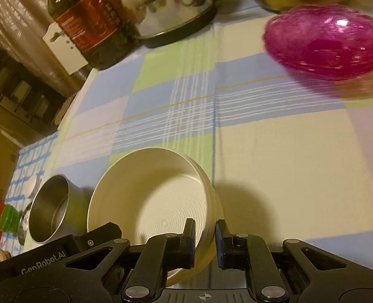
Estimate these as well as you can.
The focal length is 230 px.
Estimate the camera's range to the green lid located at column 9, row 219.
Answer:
85.2cm.
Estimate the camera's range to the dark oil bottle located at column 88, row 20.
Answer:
46.8cm.
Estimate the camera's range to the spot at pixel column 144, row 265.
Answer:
7.0cm.
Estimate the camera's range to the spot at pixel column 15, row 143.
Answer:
158.4cm.
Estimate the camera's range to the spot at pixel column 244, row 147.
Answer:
25.8cm.
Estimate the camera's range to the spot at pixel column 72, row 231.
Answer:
27.6cm.
